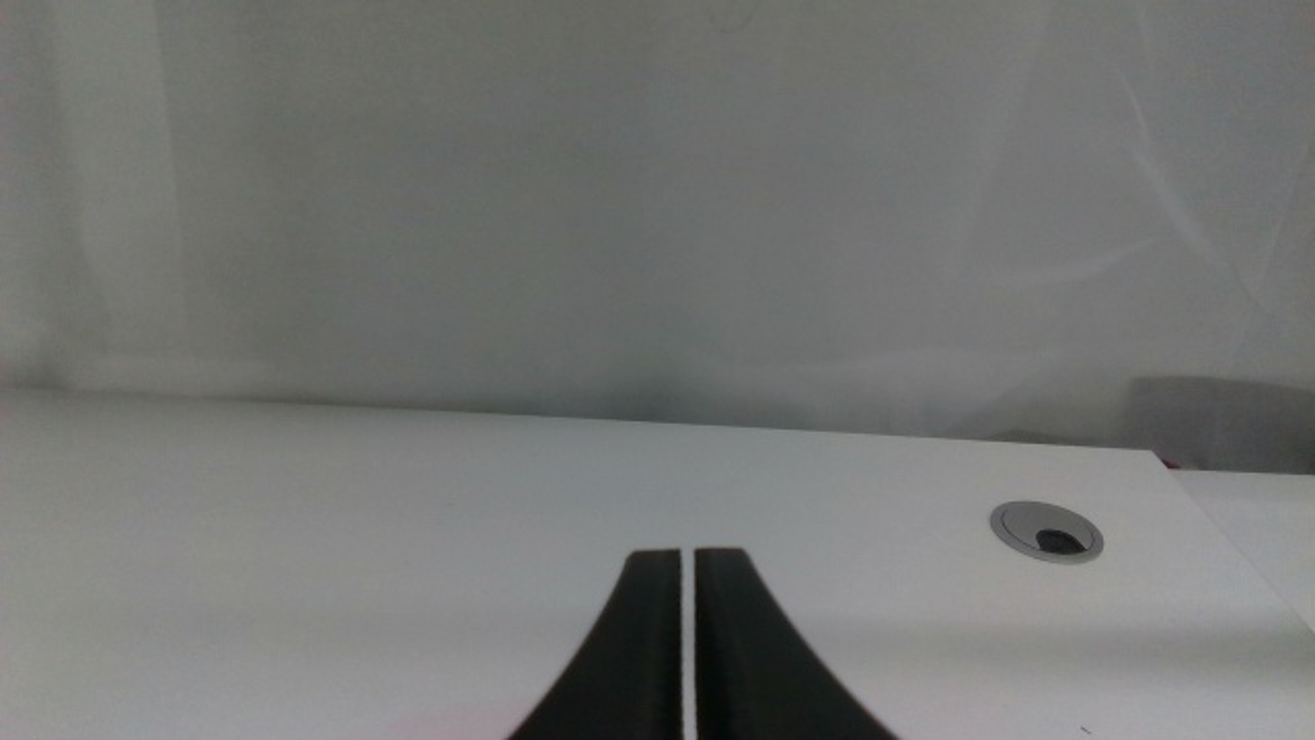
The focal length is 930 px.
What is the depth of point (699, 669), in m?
0.099
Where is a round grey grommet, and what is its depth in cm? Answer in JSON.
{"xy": [1038, 527], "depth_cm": 50.1}
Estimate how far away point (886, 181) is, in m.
0.568
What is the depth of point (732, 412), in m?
0.627
